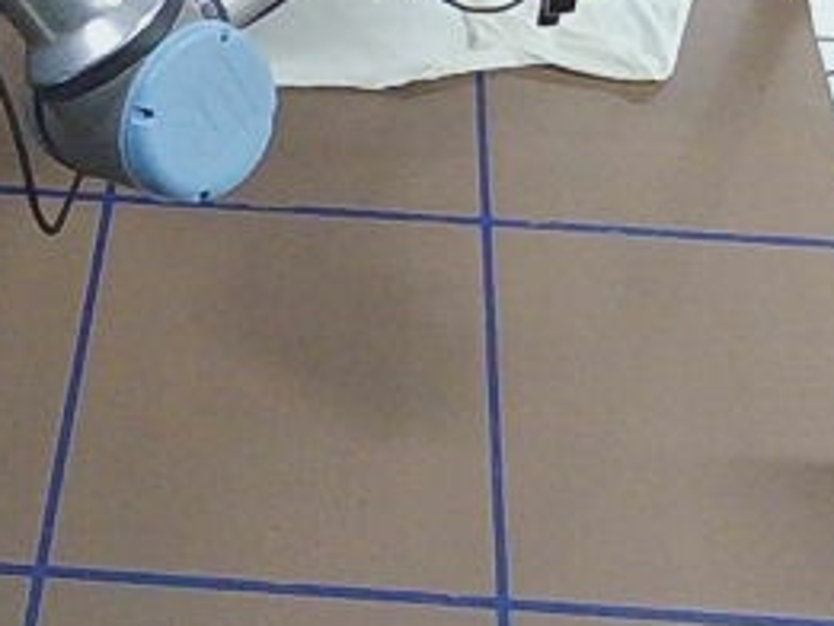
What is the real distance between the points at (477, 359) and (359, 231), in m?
0.186
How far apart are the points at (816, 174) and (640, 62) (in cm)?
22.7
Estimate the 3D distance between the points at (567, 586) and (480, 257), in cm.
34.3
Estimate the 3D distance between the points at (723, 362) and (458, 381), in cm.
26.0
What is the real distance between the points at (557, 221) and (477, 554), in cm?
37.6
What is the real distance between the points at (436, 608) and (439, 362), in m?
0.237
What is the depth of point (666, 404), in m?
1.113
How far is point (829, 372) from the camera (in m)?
1.128
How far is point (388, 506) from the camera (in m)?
1.053
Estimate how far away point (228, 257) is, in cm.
120.4
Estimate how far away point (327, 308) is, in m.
1.172
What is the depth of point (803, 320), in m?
1.162
